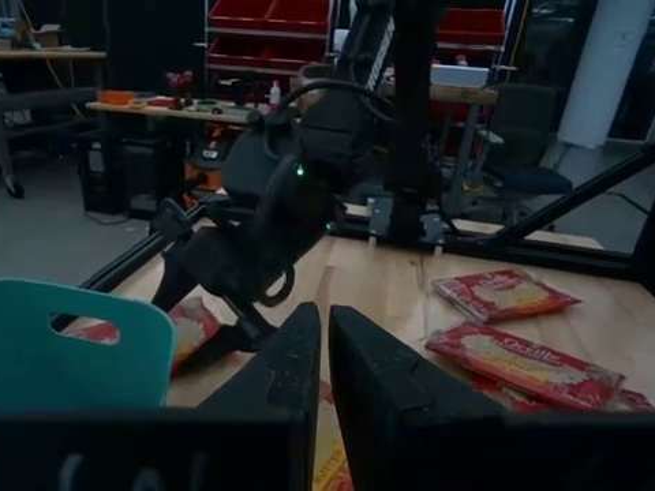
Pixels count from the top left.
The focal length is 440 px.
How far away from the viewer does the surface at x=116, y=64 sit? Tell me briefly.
Depth: 3.60 m.
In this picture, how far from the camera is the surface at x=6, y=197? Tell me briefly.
About 3.13 m from the camera.
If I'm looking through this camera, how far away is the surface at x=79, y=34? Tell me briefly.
About 3.60 m.
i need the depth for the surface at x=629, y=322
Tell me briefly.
Close to 0.60 m.
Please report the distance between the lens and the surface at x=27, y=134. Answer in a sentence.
It's 3.25 m away.
